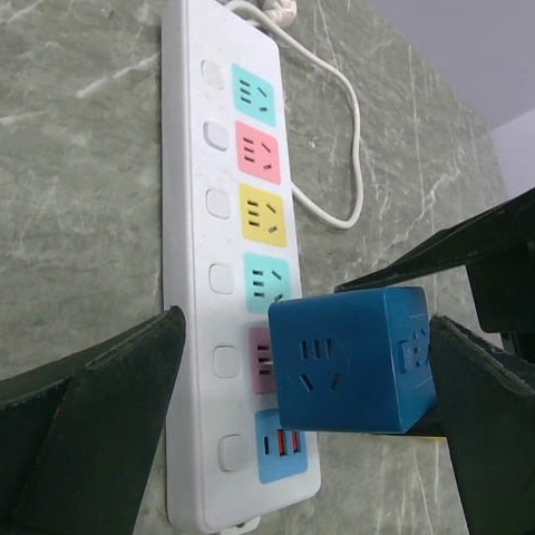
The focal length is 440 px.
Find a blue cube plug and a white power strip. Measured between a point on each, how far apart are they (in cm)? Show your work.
Blue cube plug: at (350, 350), depth: about 18.1 cm
White power strip: at (236, 468), depth: about 19.9 cm
Difference in the image plane: about 7.7 cm
Depth difference = 19.9 - 18.1 = 1.8 cm
Total distance = sqrt(difference in the image plane^2 + depth difference^2) = sqrt(7.7^2 + 1.8^2) = 7.9 cm
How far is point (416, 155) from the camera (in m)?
0.556
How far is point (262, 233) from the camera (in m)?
0.252
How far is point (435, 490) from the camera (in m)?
0.371
